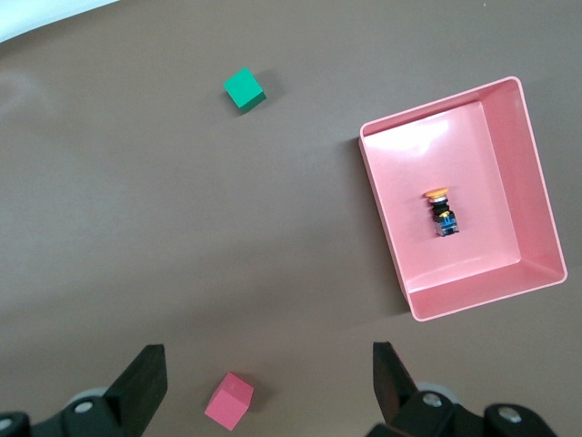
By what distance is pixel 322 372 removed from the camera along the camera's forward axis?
0.68m

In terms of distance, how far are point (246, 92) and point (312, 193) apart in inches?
8.07

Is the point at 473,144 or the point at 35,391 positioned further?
the point at 35,391

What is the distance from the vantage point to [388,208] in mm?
634

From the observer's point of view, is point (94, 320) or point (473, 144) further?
point (94, 320)

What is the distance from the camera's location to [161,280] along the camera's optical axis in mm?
673

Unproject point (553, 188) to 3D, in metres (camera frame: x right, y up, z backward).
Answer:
(0.457, 0.056, -0.613)

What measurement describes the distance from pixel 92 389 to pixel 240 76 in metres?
0.68

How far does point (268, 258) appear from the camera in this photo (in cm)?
65.6

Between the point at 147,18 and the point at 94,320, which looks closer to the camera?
the point at 147,18

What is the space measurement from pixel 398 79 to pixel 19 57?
2.240 feet

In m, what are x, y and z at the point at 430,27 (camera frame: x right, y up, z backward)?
(0.233, 0.326, -0.592)

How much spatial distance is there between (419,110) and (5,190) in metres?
0.76

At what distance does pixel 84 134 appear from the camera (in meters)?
0.65

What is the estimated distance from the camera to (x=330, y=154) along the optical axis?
0.63 m

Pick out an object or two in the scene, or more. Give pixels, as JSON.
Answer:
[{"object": "bin", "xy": [384, 211]}]

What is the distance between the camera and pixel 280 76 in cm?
61.6

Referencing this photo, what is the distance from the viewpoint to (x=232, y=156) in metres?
0.64
